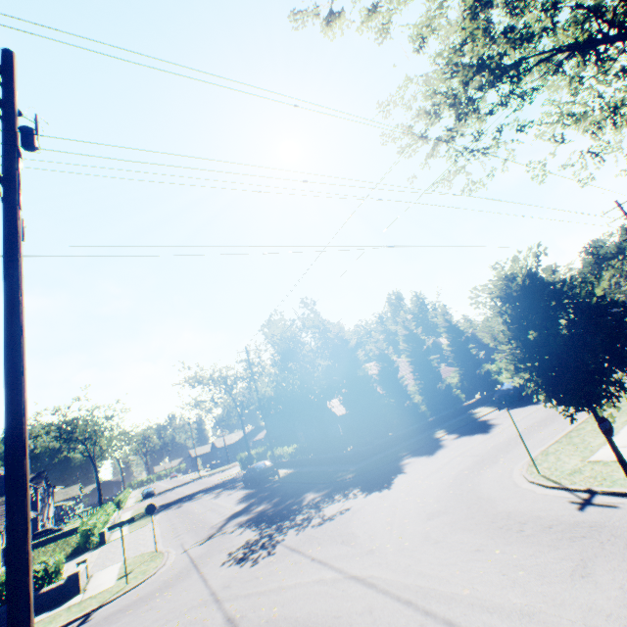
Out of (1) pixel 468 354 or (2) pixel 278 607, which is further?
(1) pixel 468 354

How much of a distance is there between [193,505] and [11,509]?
30559 mm

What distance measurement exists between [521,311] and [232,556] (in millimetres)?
13280

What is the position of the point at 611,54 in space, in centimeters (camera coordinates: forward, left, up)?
(1224, -1165, 1012)

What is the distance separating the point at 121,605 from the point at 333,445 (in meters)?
16.2

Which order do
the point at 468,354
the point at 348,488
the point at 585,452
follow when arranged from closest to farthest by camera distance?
the point at 585,452 < the point at 348,488 < the point at 468,354

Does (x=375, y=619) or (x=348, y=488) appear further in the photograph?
(x=348, y=488)

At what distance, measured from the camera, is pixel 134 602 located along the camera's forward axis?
10703 millimetres

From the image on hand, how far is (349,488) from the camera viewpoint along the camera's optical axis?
1619 centimetres

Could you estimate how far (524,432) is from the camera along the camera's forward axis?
15.7 meters

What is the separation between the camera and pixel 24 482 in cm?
358

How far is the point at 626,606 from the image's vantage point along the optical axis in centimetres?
455

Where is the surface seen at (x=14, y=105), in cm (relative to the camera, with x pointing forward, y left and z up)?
(541, 517, 360)

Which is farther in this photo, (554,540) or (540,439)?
(540,439)

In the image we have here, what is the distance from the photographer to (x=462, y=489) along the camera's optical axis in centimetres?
1096

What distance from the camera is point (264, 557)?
427 inches

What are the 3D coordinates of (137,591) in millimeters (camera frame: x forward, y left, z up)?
(11711, 6569, -10375)

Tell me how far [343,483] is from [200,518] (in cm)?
1097

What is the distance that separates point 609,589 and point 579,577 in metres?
0.49

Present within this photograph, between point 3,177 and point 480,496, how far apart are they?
45.2ft

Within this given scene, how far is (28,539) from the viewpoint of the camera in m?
3.42

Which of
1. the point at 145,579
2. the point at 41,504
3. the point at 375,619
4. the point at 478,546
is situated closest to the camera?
the point at 375,619

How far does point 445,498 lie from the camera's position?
35.1 ft
